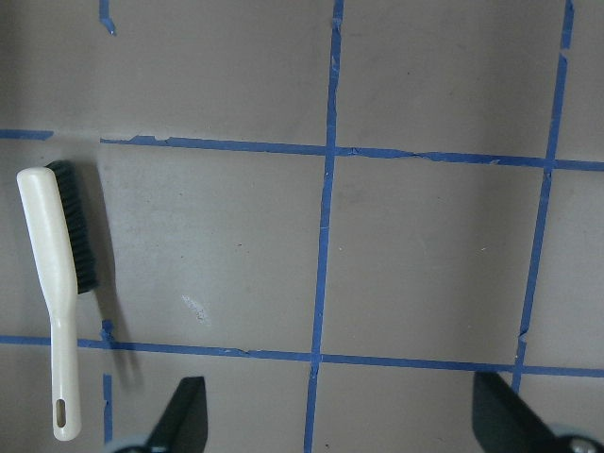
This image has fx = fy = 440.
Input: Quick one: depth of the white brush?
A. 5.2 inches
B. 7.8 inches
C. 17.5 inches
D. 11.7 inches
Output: C
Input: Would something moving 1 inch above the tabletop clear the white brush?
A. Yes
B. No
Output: B
